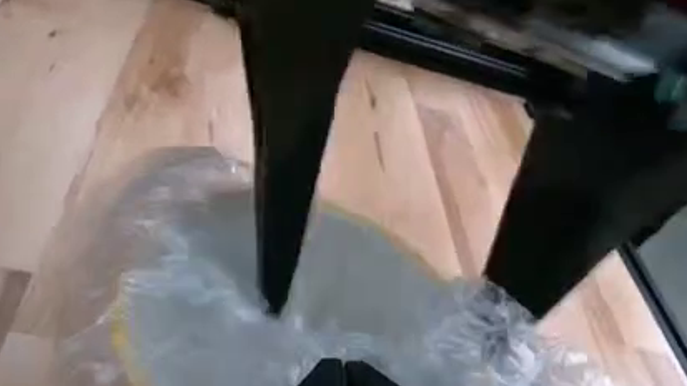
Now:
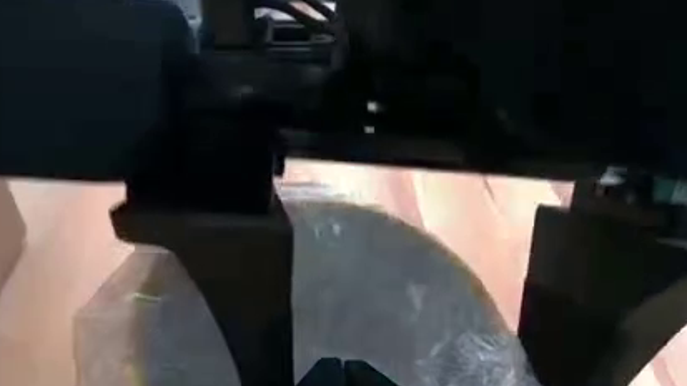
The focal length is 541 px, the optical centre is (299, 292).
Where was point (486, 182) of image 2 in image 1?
[379, 153]
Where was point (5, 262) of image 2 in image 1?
out of view
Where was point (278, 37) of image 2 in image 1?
out of view
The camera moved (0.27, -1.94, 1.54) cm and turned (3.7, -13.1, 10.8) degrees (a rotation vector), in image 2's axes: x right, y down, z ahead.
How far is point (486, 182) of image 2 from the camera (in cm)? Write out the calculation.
Same point in image 1: (379, 153)
Lens distortion: small
With the camera's turn undone = (379, 153) rotated by (-3.7, 13.1, -10.8) degrees = (483, 158)
Shift in y = 158 − 182 = -24 px
Pixels from centre = 158 − 292 = -134 px
Depth = (focal length × move down − pixels from centre × move ahead) / shift = (541 × (-1.94) − (-134) × 1.54) / (-24) = (-1049.54 − (-206.36)) / (-24) = -843.18 / (-24) = 35.1 cm
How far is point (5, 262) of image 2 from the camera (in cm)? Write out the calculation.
Same point in image 1: out of view, so can't triangulate
Depth by eye ≈ 27.8 cm
